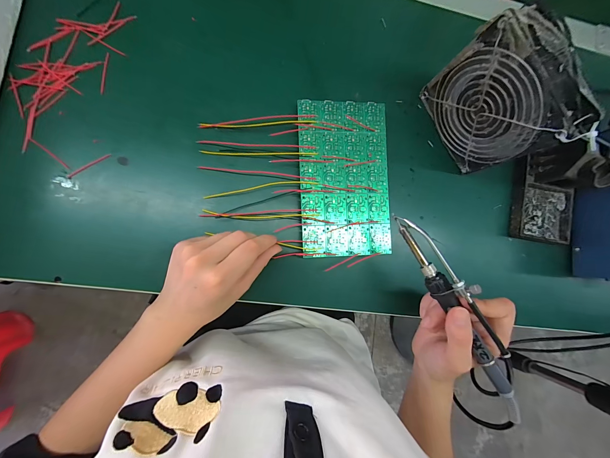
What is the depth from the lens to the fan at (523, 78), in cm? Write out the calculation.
Edges: (430, 117), (577, 54)
True span across the view ≈ 16.7 cm
Span in pixels = sqrt((577 - 430)^2 + (117 - 54)^2) = 160 px
Focal length ≈ 260 px
Depth = focal length * true span / span in pixels = 260 * 16.7 / 160 = 27.1 cm
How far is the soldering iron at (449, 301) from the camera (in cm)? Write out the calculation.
Edges: (394, 216), (521, 421)
True span across the view ≈ 21.4 cm
Span in pixels = sqrt((521 - 394)^2 + (421 - 216)^2) = 241 px
Depth = focal length * true span / span in pixels = 260 * 21.4 / 241 = 23.1 cm
